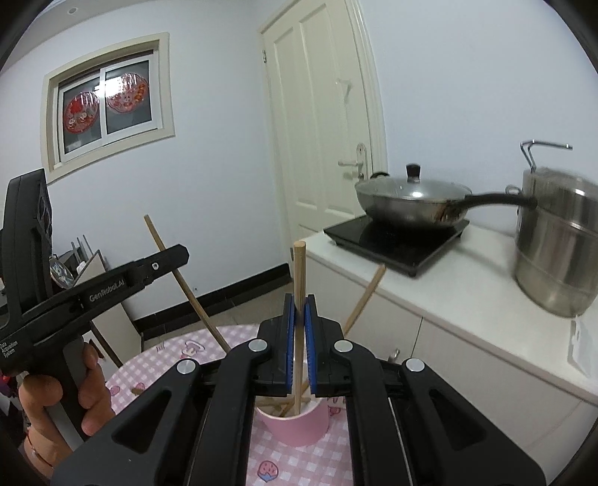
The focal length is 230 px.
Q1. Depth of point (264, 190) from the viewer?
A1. 166.8 cm from the camera.

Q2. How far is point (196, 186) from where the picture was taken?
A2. Looks like 140.9 cm.

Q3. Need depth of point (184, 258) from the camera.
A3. 18.1 cm from the camera.

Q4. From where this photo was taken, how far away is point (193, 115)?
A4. Somewhere near 124.8 cm.

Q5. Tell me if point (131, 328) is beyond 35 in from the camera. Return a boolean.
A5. true

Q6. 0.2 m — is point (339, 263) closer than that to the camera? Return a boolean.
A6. false

